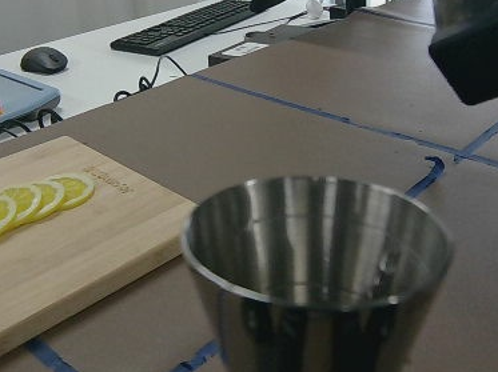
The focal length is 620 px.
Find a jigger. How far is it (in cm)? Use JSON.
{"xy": [318, 272], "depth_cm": 13.3}
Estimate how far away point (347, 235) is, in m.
0.131
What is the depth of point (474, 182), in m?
0.542
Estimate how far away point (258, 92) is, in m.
0.777
